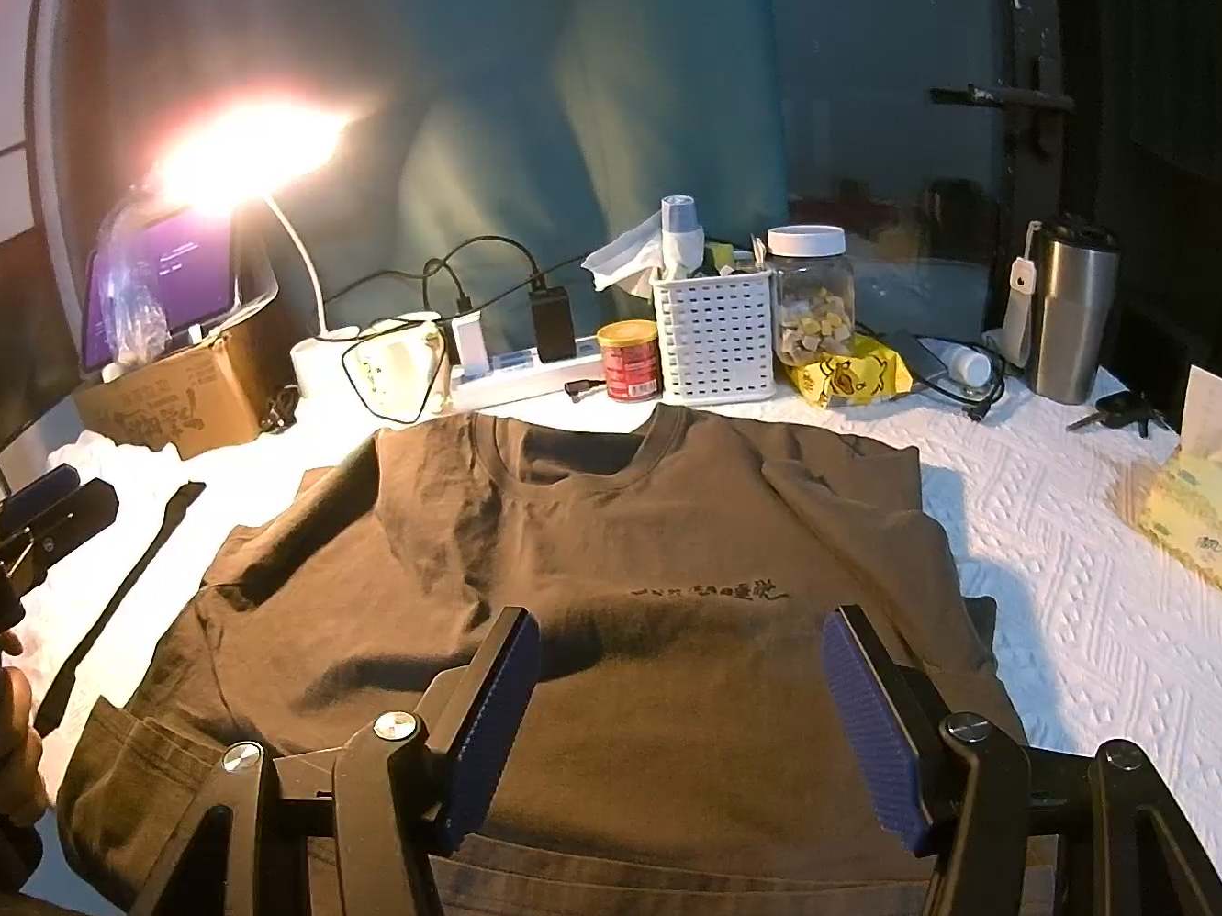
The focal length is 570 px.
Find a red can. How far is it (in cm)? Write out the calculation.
Location: (631, 363)
Edges: (625, 320), (634, 401)
Apparent size = √((634 − 625)² + (401 − 320)²) = 81 px
Physical size ≈ 7.5 cm
Depth = focal length × physical size ÷ apparent size = 570 × 7.5 ÷ 81 = 52.8 cm
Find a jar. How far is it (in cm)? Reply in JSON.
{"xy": [812, 298], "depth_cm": 44.1}
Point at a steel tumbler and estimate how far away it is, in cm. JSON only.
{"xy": [1070, 317], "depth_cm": 39.5}
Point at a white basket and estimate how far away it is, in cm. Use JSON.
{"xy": [716, 335], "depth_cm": 45.9}
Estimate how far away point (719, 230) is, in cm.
47.8
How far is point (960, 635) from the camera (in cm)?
23.3
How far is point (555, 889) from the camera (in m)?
0.17
